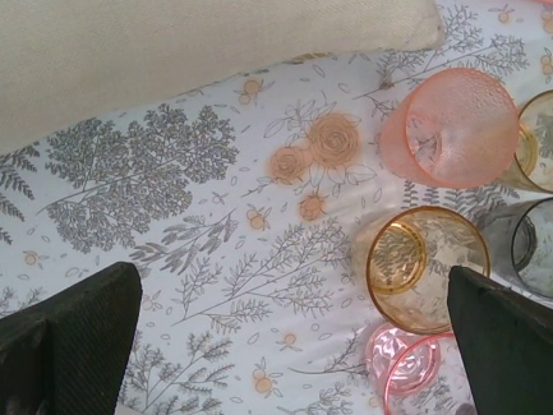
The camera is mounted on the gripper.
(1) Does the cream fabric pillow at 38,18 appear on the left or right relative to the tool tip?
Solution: left
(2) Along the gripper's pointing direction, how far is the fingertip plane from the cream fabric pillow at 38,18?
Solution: 6.1 in
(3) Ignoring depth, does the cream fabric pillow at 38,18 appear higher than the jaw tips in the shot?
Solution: yes
